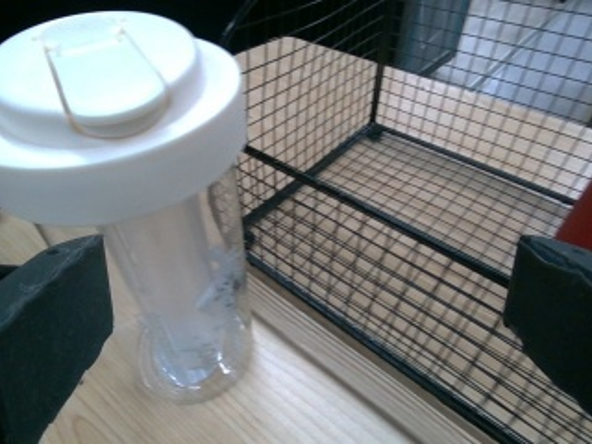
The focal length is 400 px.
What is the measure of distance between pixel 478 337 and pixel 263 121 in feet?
0.94

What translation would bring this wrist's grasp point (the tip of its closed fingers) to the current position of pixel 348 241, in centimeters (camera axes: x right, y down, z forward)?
(3.5, 0.7, 18.0)

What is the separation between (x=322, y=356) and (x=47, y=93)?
0.629ft

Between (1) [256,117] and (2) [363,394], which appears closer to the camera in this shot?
(2) [363,394]

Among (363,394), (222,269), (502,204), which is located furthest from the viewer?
(502,204)

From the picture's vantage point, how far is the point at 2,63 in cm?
11.1

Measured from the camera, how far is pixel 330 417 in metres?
0.21

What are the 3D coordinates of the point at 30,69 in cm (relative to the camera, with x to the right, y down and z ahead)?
(-7.6, -4.4, 11.0)

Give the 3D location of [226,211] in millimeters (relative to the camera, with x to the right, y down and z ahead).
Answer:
(-25, -4, 143)

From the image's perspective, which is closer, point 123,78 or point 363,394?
point 123,78

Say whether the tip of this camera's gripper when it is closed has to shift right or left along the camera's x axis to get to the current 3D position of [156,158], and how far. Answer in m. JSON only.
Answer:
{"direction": "left", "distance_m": 0.039}

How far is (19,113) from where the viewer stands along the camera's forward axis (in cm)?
9.8

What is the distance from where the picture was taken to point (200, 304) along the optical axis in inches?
6.27

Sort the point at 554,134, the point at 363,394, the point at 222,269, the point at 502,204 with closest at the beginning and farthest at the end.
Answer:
the point at 222,269
the point at 363,394
the point at 502,204
the point at 554,134

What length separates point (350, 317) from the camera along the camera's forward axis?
9.79 inches

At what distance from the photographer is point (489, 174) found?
0.35m

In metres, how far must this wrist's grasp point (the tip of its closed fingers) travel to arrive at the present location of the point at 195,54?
0.07

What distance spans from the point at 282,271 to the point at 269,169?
0.372 ft

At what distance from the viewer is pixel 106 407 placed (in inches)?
8.32

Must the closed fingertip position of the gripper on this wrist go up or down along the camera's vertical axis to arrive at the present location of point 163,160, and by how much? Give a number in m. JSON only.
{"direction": "up", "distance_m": 0.023}

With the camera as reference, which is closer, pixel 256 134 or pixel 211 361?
pixel 211 361

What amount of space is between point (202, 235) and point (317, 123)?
0.30 m

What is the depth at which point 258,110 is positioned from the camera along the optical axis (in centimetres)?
43.8

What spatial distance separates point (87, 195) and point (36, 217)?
0.062 ft

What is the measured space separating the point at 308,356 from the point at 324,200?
132mm

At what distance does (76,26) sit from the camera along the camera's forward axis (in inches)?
5.07

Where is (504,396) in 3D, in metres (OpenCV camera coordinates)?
(0.109, 0.092, 0.217)
